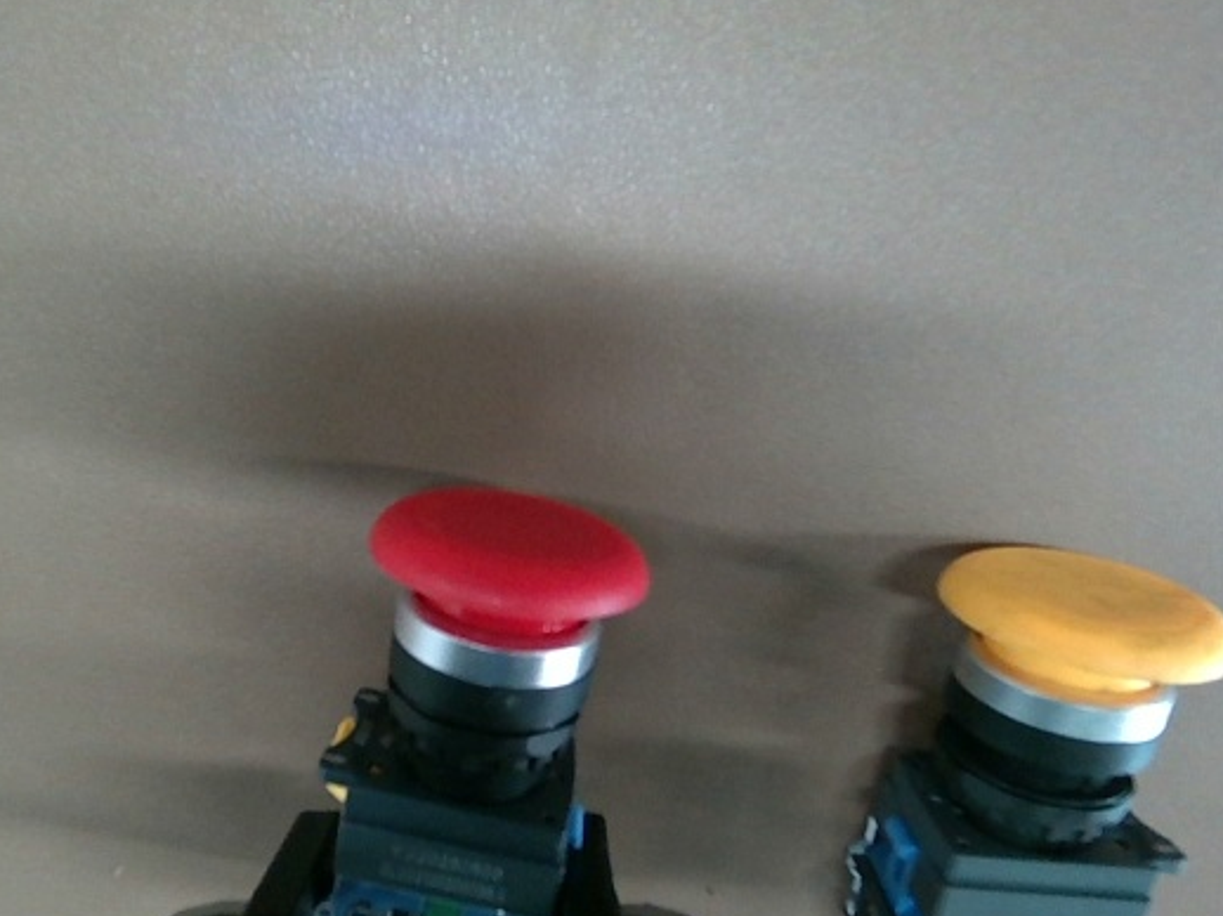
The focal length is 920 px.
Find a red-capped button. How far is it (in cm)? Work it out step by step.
Position in the image: (504, 553)
Opposite edges: (369, 537), (646, 596)
Size in the image = √((646 - 369)² + (596 - 537)²) = 283 px
Real size ≈ 3.9 cm
Distance from the camera = focal length · real size / size in the image = 920 · 3.9 / 283 = 12.7 cm
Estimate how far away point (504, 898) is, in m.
0.127
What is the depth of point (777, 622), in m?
0.157
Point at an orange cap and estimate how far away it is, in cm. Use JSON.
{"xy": [1082, 617], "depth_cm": 13.1}
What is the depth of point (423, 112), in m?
0.133
